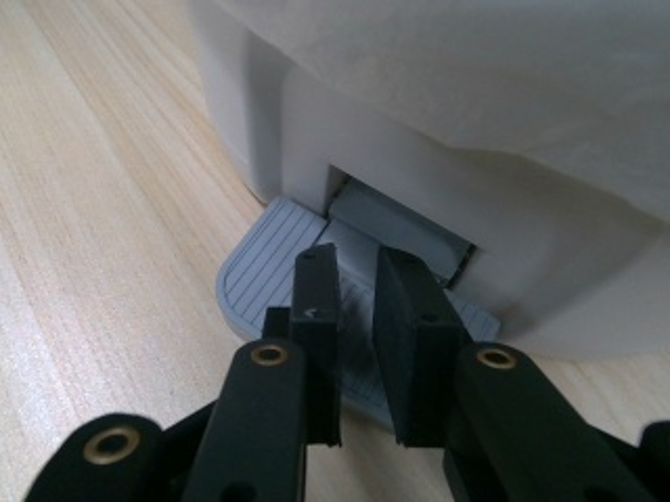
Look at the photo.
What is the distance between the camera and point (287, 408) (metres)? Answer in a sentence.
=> Point (287, 408) sits about 0.06 meters away.
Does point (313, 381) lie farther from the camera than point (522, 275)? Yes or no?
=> No.
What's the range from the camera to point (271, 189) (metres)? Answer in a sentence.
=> I'd say 0.11 meters.
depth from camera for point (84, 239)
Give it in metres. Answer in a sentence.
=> That's 0.13 meters.
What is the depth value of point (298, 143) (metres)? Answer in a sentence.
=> It's roughly 0.10 meters from the lens.
